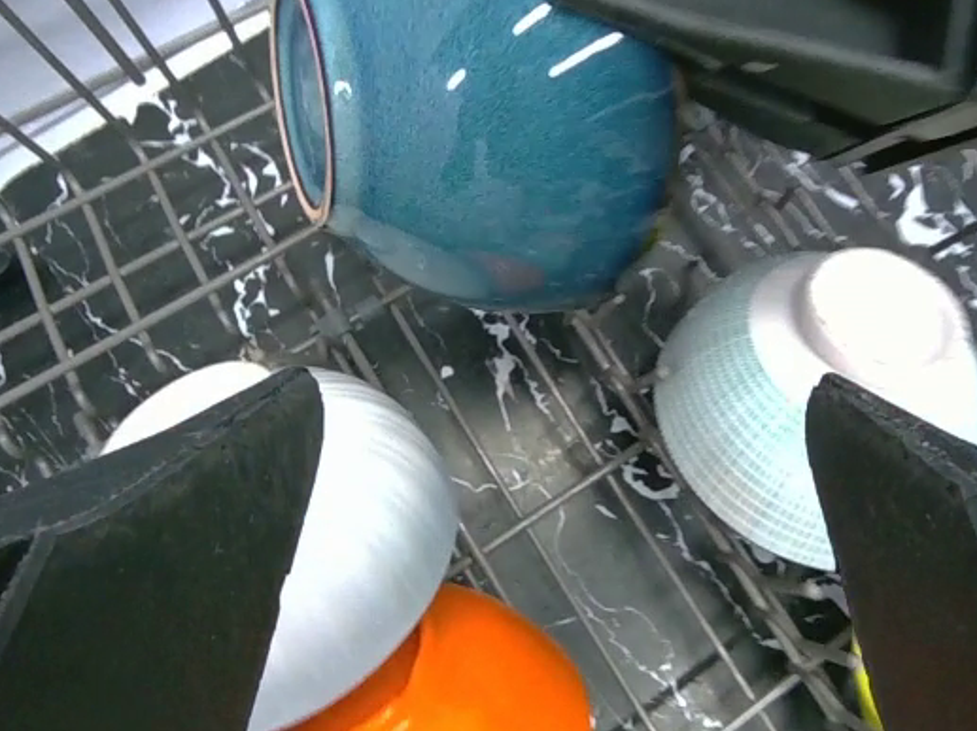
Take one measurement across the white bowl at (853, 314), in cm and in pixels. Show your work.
Actual size: about 9.9 cm
Opposite edges: (692, 490), (952, 291)
Apparent size = sqrt((952 - 692)^2 + (490 - 291)^2) = 327 px
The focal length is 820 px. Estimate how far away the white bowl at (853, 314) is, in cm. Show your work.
Depth = focal length * actual size / apparent size = 820 * 9.9 / 327 = 24.8 cm
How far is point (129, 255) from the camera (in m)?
0.37
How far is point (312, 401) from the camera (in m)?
0.14
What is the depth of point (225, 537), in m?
0.11
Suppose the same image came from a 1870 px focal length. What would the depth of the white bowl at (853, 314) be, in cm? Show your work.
Depth = focal length * actual size / apparent size = 1870 * 9.9 / 327 = 56.6 cm
